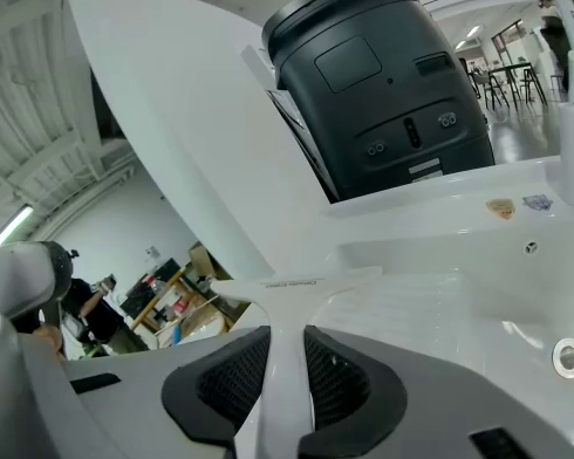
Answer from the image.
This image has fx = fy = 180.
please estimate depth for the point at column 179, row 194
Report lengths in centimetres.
30.6cm.
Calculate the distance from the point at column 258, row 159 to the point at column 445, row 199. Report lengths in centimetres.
30.9cm.
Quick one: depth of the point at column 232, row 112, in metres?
0.272m.
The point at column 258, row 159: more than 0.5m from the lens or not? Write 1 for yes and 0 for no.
0
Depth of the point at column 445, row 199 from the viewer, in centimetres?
21.5cm.
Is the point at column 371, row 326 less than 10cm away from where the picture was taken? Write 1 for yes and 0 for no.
0
